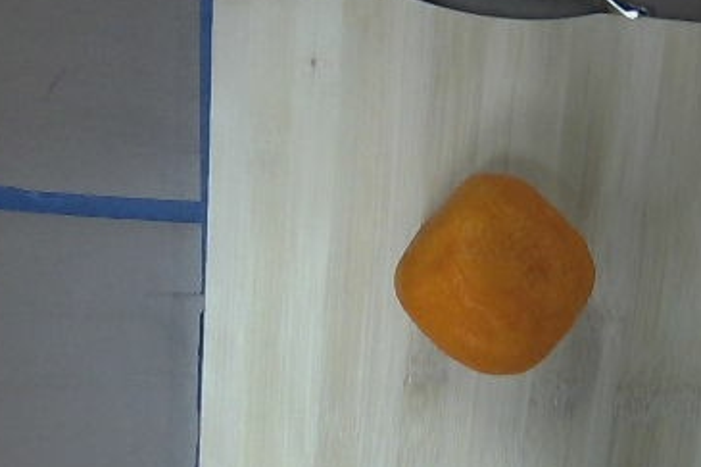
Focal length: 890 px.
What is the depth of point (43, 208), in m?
0.400
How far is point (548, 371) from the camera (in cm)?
39.7
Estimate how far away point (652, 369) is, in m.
0.396
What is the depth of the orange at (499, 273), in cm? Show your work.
Real size ≈ 6.8 cm
Opposite edges: (435, 343), (558, 211)
Apparent size = √((558 - 435)² + (343 - 211)²) = 180 px
Depth = focal length · real size / apparent size = 890 · 6.8 / 180 = 33.6 cm
